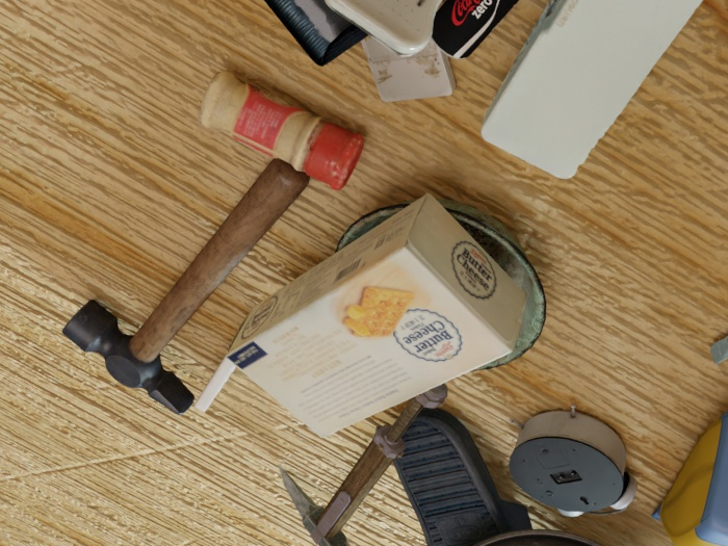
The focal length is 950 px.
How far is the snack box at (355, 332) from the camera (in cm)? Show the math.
Edges: (199, 410), (469, 233)
Real size across the view ≈ 22.8 cm
Size in the image = √((469 - 199)² + (410 - 233)²) = 323 px
Depth = focal length · real size / size in the image = 950 · 22.8 / 323 = 67.1 cm
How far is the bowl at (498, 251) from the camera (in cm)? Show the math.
Edges: (372, 210), (534, 344)
Real size across the view ≈ 15.3 cm
Size in the image = √((534 - 372)² + (344 - 210)²) = 210 px
Depth = focal length · real size / size in the image = 950 · 15.3 / 210 = 69.2 cm
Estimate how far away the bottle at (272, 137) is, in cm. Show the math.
Edges: (205, 93), (355, 166)
Real size across the view ≈ 11.2 cm
Size in the image = √((355 - 205)² + (166 - 93)²) = 167 px
Depth = focal length · real size / size in the image = 950 · 11.2 / 167 = 63.7 cm
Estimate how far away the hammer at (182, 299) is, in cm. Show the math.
Edges: (281, 160), (153, 399)
Real size across the view ≈ 22.0 cm
Size in the image = √((281 - 153)² + (399 - 160)²) = 271 px
Depth = focal length · real size / size in the image = 950 · 22.0 / 271 = 77.1 cm
